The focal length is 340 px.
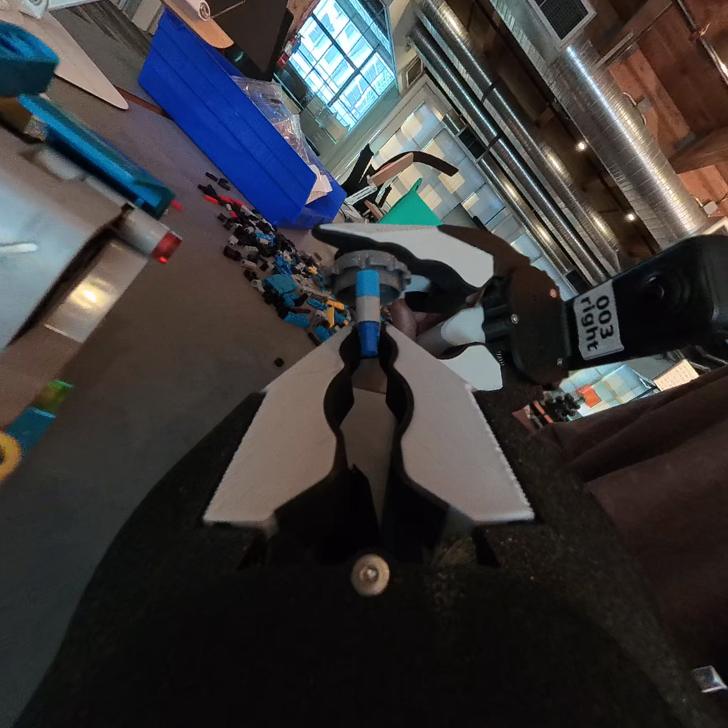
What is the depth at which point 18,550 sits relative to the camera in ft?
0.369

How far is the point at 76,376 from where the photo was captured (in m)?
0.160

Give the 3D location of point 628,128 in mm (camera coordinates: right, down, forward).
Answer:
(2305, -2051, 2793)

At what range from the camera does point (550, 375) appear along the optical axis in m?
0.193

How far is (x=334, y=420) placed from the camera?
0.281 ft

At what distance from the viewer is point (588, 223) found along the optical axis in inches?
178.51

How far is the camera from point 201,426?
19.3cm

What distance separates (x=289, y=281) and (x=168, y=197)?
12.83 inches

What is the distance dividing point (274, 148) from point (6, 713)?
54.3 cm

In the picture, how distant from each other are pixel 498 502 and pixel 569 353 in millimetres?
174

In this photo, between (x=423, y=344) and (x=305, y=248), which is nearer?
(x=423, y=344)

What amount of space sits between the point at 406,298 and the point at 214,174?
16.48 inches

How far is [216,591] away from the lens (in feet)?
0.168

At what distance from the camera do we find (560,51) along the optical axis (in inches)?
102.26

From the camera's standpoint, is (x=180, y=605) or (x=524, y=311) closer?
(x=180, y=605)

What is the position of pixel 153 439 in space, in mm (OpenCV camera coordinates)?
(-101, 36, 168)

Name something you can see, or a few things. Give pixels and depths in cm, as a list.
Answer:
- blue bin (234, 129): 46.9 cm

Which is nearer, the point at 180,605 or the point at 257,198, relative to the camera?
the point at 180,605
